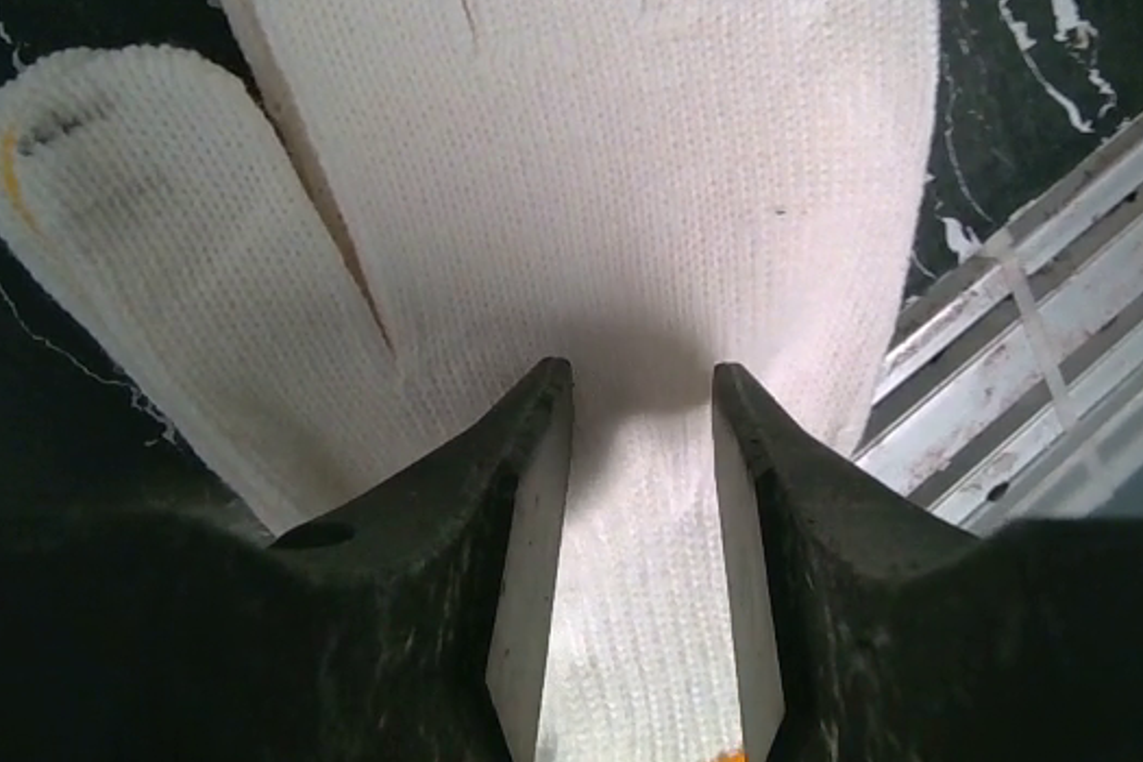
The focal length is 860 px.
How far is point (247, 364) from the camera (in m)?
0.128
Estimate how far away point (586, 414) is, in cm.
15.4
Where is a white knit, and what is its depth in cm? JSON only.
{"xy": [582, 140], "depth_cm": 14.0}
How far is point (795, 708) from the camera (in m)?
0.065
